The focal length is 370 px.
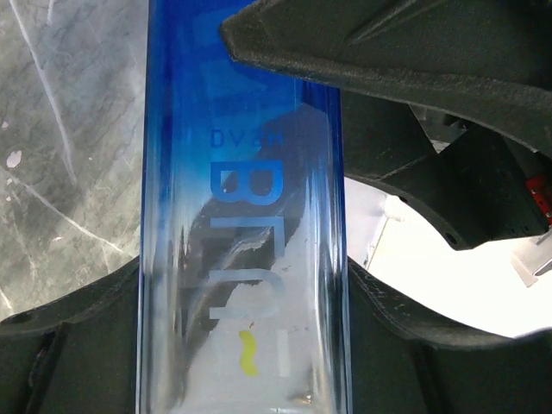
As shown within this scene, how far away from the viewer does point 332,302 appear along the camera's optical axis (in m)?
0.103

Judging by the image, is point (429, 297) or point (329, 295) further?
point (429, 297)

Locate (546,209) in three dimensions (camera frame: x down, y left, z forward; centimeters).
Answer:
(0.1, -10.6, 14.7)

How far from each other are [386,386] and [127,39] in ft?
0.682

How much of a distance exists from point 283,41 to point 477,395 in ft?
0.292

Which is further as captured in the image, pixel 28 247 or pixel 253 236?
pixel 28 247

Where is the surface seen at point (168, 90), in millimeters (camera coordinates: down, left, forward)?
(-34, 32, 108)

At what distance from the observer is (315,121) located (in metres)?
0.108

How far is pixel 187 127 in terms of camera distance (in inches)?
4.21

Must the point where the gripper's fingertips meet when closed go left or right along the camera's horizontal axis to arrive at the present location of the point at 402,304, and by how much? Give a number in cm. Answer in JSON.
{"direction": "right", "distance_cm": 4.0}

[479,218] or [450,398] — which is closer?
[450,398]

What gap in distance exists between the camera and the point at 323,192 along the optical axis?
0.106 m

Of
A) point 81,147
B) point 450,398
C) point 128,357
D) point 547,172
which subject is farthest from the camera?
point 81,147

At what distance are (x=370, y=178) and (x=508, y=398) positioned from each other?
0.145m

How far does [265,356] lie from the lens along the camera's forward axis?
99 millimetres

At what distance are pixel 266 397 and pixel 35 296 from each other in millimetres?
151

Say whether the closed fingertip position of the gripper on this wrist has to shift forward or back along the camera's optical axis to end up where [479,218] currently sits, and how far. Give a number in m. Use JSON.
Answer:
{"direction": "forward", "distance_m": 0.031}

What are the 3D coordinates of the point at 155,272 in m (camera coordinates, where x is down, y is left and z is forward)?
(0.018, 0.033, 0.102)

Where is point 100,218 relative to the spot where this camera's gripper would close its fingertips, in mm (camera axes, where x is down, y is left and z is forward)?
(-12, 91, 62)

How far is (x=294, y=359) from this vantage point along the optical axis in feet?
0.325

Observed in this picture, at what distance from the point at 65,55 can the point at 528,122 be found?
0.189 meters

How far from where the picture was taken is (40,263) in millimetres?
185

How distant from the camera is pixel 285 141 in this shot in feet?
0.351

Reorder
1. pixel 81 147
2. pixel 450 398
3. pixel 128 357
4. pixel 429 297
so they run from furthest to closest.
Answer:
pixel 429 297, pixel 81 147, pixel 128 357, pixel 450 398

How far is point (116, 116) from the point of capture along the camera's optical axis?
0.206 m

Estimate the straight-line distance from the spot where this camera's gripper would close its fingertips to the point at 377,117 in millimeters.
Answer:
87

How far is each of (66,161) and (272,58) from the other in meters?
0.137
